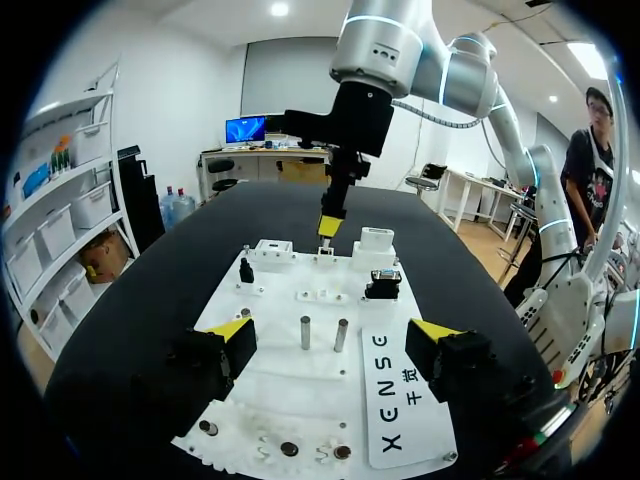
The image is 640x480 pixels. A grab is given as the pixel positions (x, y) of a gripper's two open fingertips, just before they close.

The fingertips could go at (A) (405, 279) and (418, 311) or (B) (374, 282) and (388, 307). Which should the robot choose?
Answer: B

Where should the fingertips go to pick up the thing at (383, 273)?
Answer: [[361, 286], [401, 298]]

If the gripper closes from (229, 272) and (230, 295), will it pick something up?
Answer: No

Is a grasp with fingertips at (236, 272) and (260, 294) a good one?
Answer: Yes

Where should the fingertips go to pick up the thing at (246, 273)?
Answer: [[232, 293], [261, 271]]

